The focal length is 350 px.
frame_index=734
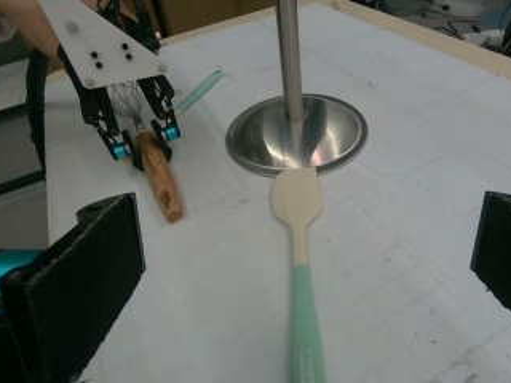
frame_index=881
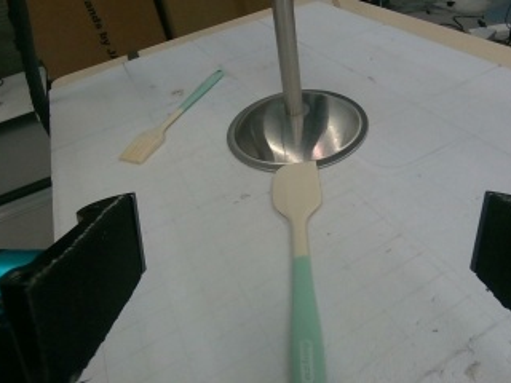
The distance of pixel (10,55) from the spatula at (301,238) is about 96.6 inches.
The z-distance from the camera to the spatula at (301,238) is 10.0 inches.
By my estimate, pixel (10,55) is 80.7 inches from the camera.
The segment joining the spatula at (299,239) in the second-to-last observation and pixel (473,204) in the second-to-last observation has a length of 5.5 inches.
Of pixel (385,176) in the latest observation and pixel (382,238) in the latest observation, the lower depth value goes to pixel (382,238) in the latest observation.
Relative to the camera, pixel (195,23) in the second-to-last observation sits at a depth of 62.7 inches.
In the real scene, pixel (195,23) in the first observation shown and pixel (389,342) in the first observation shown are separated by 65.9 inches, point to point.
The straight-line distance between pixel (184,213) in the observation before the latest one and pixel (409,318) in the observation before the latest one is 7.5 inches.
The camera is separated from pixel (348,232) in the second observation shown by 10.0 inches.
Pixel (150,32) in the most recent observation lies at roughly 64.5 inches from the camera.
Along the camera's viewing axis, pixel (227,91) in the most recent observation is 17.7 inches out.
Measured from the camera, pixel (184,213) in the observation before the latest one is 11.9 inches away.
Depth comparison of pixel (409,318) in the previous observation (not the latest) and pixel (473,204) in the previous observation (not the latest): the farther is pixel (473,204) in the previous observation (not the latest).
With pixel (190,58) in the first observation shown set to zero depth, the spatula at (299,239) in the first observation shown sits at -11.3 inches.
